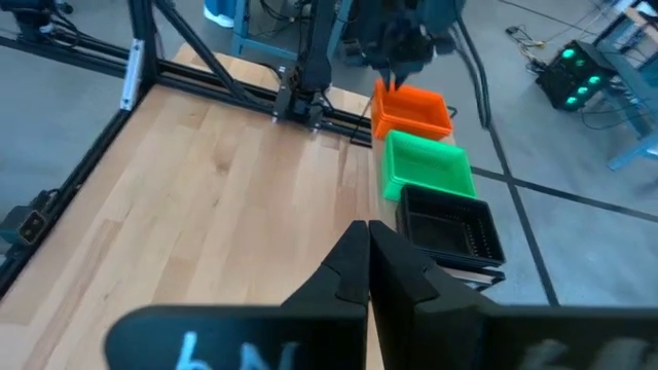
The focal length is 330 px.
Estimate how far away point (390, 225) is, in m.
0.556
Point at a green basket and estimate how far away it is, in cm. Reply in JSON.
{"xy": [426, 163], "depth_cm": 64.9}
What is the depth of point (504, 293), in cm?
171.1
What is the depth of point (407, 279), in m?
0.067
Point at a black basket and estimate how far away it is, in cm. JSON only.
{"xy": [444, 220], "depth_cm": 59.6}
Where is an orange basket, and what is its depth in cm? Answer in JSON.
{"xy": [409, 109], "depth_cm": 73.9}
